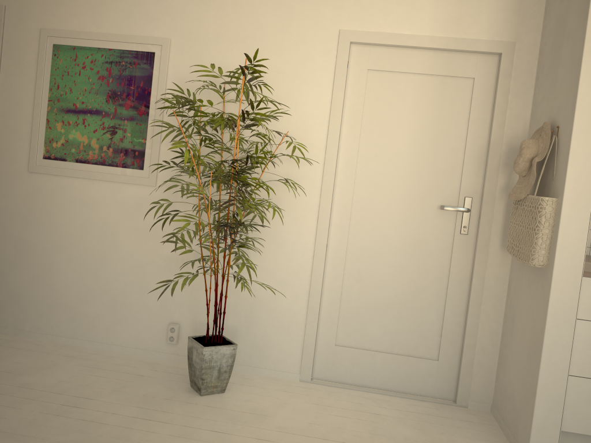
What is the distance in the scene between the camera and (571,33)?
2.33m

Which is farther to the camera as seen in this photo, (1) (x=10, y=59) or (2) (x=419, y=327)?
(1) (x=10, y=59)

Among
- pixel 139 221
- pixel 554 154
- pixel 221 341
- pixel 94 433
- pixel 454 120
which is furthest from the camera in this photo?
pixel 139 221

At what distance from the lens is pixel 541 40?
2.74 meters

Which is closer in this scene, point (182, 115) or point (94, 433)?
point (94, 433)

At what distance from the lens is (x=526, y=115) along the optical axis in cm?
278

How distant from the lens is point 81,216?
10.3 ft

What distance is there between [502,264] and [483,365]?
1.90ft

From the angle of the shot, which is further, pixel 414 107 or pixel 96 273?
pixel 96 273

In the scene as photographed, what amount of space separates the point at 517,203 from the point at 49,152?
8.84 feet

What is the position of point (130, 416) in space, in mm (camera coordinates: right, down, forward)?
(-746, 899, 2309)

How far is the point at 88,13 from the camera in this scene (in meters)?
3.08

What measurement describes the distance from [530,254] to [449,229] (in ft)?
2.03

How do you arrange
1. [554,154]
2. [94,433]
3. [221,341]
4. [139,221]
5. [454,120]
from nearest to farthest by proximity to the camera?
[94,433], [554,154], [221,341], [454,120], [139,221]

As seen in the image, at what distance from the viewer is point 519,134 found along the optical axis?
279 centimetres

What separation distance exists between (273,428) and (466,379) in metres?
1.17

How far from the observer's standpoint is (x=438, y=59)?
2.86 m

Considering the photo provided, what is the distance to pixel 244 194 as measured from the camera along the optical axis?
2.54 meters

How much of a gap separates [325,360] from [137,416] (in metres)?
1.12

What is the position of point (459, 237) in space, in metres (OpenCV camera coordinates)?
(0.92, 0.11, 2.87)

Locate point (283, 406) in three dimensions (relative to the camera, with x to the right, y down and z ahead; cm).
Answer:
(-6, 96, 261)

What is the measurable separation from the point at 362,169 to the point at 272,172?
52 cm

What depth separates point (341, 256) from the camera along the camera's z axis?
9.72 ft
